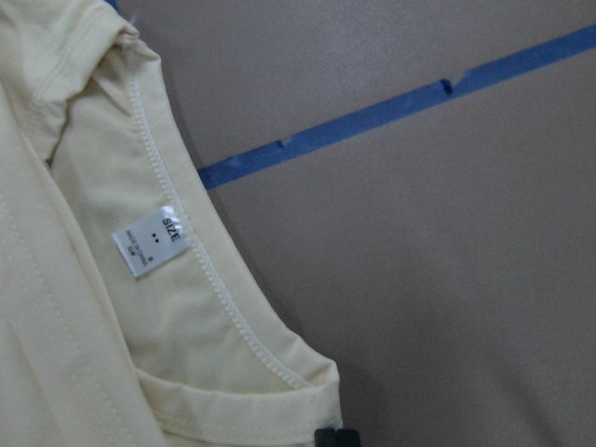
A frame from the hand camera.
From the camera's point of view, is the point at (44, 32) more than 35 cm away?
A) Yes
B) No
B

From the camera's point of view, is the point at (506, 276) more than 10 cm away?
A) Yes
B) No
A

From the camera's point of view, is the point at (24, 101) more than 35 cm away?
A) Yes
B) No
B

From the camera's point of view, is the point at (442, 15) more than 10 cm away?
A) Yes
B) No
A

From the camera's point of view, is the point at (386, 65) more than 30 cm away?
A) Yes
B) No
B

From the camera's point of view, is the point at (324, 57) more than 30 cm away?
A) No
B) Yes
A

